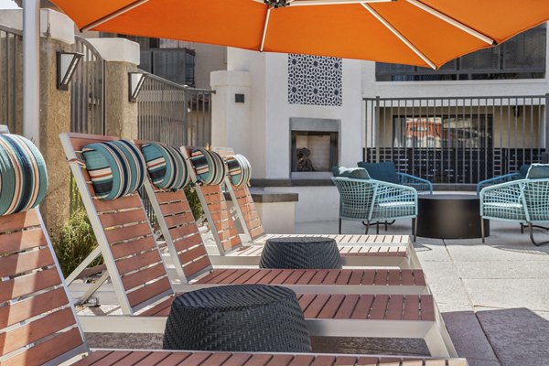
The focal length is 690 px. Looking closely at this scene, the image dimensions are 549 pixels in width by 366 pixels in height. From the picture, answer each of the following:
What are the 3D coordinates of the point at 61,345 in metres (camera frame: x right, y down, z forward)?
(-0.70, 0.54, 2.28)

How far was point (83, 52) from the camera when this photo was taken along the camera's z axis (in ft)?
23.2

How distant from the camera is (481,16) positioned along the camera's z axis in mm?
4520

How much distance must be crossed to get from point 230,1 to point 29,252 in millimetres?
2965

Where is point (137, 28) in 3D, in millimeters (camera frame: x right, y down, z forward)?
(-1055, -1189, 5320)

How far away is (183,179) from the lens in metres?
4.16

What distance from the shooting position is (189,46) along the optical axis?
67.2ft

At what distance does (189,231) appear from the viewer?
166 inches

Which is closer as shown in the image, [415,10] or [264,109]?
[415,10]

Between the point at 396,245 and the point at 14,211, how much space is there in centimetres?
353

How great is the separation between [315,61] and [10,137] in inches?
399

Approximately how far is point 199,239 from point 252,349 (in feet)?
6.42

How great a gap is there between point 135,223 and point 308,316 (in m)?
1.13

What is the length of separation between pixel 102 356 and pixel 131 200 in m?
1.38

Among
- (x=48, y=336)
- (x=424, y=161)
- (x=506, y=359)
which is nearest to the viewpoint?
(x=48, y=336)

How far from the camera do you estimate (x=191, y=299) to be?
2617 millimetres

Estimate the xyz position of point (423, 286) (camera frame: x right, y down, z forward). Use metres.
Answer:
(0.73, 0.51, 3.39)

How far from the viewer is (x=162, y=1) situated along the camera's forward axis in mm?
4863

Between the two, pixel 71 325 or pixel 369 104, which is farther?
pixel 369 104

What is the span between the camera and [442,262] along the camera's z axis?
7.00m

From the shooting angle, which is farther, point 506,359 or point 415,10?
point 415,10

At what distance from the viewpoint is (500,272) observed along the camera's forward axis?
6.34 meters

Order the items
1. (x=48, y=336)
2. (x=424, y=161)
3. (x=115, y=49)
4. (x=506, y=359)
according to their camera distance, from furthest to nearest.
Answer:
(x=424, y=161) > (x=115, y=49) > (x=506, y=359) > (x=48, y=336)
